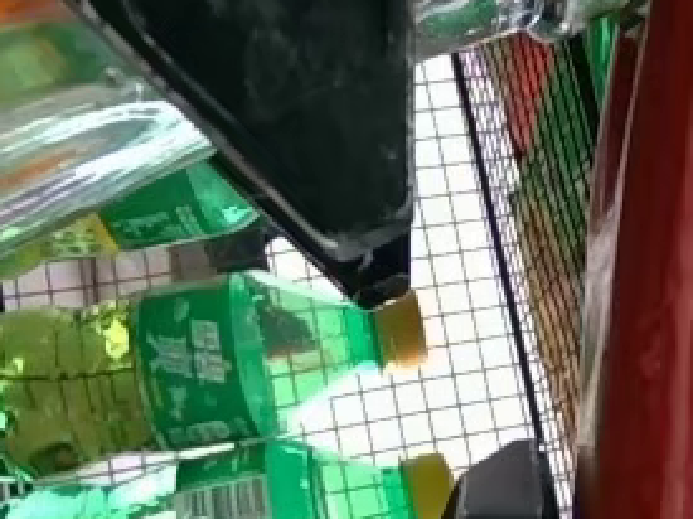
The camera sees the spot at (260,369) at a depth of 33.9 centimetres.
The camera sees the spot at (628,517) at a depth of 6.0 centimetres.
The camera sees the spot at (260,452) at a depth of 33.5 centimetres.
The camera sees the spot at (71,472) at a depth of 34.6 centimetres.
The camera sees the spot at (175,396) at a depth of 33.6 centimetres.
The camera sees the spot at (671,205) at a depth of 6.2 centimetres.
